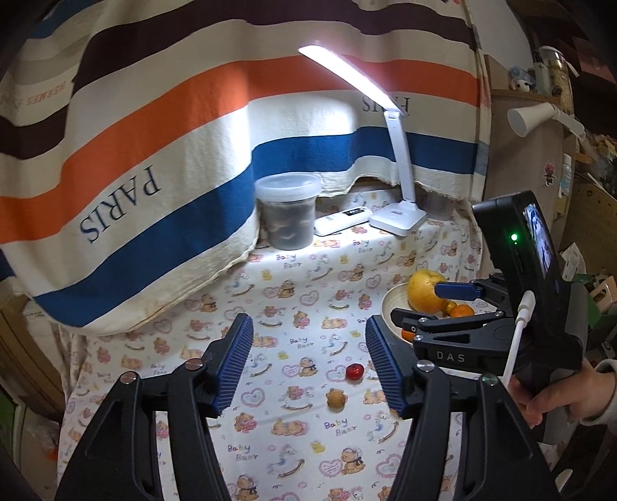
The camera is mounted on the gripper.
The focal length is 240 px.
Which is nearer to the camera, would you say: point (488, 185) or point (131, 119)? Answer: Point (131, 119)
Tell me the distance from the camera to point (464, 320). (in cm) Answer: 14.0cm
What's the length of the vector from point (190, 246) to point (204, 83)? (in cm) Answer: 19.9cm
Estimate the camera's range to point (239, 161). (in cm) Answer: 26.3cm
